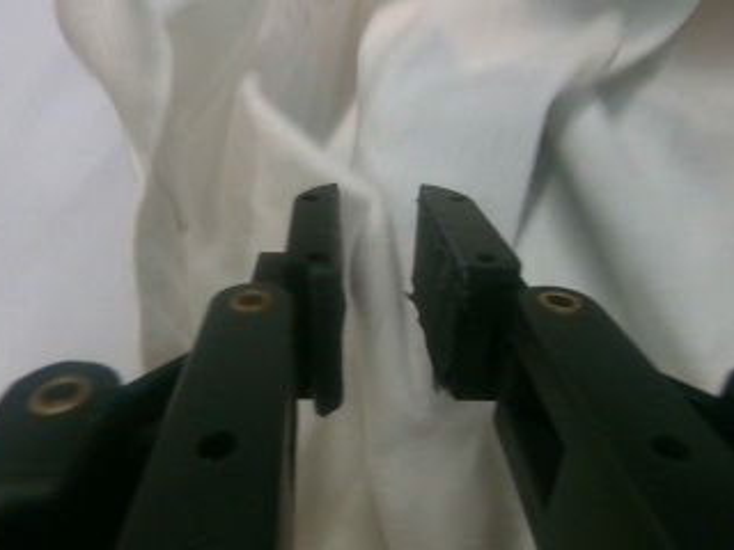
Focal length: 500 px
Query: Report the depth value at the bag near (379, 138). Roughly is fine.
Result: 5 in.
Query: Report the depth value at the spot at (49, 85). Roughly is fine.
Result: 7 in.
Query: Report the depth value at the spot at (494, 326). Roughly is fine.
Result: 3 in.
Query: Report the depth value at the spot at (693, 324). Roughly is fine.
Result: 6 in.
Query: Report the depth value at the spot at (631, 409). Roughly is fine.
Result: 2 in.
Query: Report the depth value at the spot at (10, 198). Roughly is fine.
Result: 7 in.
